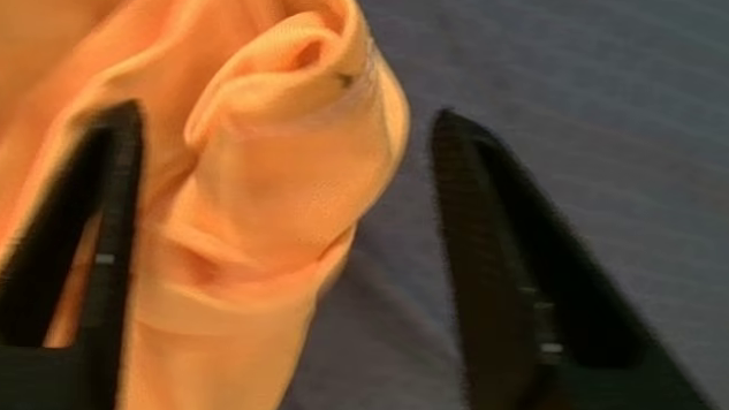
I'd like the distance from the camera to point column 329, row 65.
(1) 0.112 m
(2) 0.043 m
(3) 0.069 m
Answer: 1
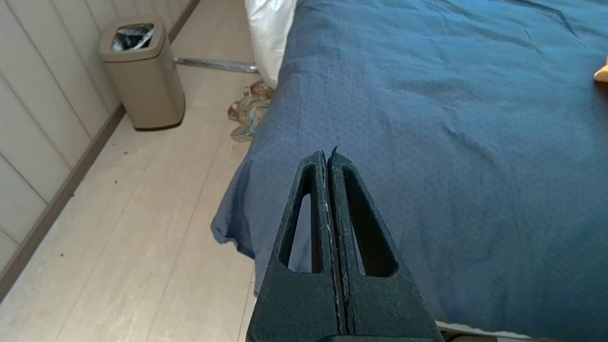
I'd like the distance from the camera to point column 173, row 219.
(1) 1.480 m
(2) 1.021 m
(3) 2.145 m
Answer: 2
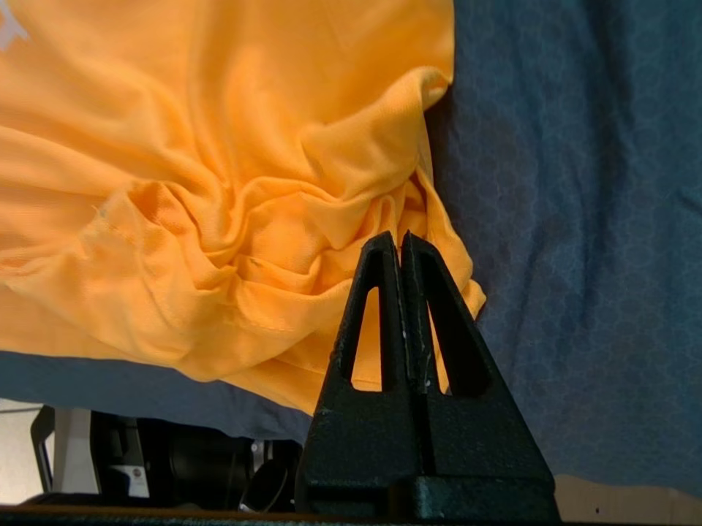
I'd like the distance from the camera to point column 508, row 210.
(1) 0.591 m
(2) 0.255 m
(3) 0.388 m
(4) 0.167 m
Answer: 4
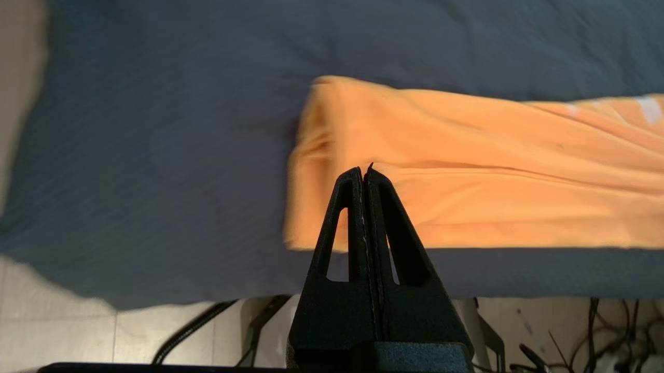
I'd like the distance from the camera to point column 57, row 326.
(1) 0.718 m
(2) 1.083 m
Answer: 1
